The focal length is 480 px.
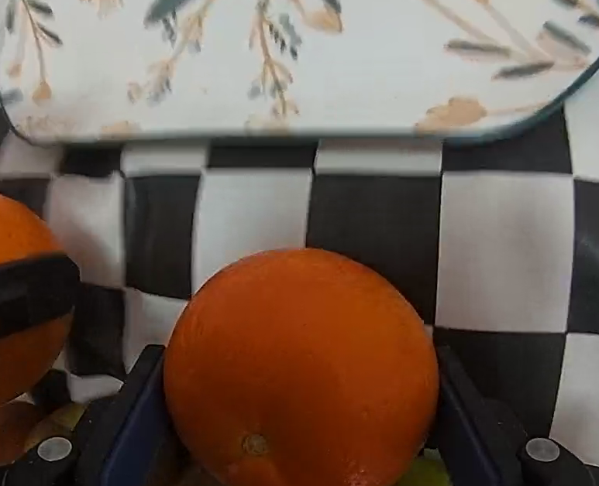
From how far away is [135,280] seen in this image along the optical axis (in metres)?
0.16

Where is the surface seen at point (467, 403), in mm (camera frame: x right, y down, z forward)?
(33, 32, 87)

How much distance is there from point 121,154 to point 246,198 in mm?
59

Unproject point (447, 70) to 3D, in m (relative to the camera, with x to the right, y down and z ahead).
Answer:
(0.046, -0.053, 0.135)

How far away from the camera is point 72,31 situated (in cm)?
19.9

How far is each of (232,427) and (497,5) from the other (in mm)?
148

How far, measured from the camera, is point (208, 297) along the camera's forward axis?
97 millimetres

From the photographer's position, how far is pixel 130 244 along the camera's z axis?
0.525ft

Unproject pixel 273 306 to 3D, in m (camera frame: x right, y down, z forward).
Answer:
(-0.005, 0.012, 0.090)

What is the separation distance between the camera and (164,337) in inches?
6.04

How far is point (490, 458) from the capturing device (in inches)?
2.80

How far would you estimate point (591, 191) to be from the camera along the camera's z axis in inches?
4.38

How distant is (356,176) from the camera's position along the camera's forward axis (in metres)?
0.14

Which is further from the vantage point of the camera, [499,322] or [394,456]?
[499,322]

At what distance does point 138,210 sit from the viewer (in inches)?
6.27

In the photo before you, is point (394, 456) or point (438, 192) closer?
point (394, 456)

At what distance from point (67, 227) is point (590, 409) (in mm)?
187

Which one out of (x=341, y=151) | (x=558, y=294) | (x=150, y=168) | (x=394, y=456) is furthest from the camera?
(x=150, y=168)

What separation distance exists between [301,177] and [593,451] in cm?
11.7

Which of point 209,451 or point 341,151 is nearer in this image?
point 209,451

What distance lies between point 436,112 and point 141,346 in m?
0.12

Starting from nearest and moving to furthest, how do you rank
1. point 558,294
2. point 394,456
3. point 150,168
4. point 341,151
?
point 394,456, point 558,294, point 341,151, point 150,168

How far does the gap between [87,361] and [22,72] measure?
138mm
